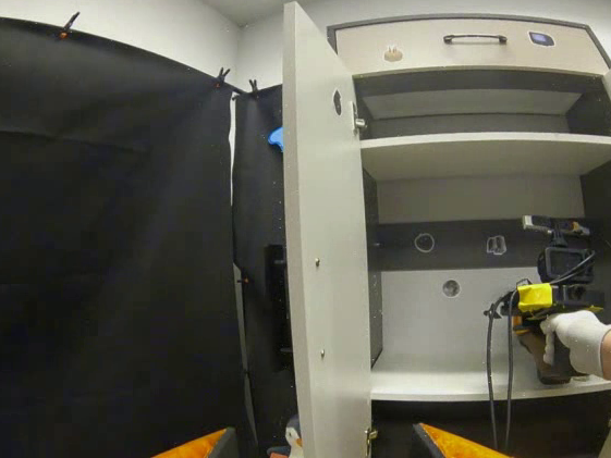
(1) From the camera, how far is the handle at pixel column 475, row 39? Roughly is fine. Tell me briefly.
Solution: Looks like 50 cm.
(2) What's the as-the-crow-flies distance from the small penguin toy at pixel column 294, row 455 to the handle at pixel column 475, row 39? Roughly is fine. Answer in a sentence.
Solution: The distance is about 109 cm.
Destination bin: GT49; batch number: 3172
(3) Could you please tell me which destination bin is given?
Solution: Bin GT49
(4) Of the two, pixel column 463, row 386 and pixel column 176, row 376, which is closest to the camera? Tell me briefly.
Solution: Should be pixel column 463, row 386.
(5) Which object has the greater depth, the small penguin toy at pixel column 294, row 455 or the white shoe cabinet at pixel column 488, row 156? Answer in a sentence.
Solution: The small penguin toy is the more distant one.
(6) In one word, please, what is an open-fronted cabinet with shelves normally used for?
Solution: Storage
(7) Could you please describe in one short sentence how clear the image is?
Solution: The image is reasonably clear, though slightly soft and distorted by a wide-angle lens.
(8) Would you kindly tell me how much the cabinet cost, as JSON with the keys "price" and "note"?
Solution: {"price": null, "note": "The price cannot be told from the photo."}
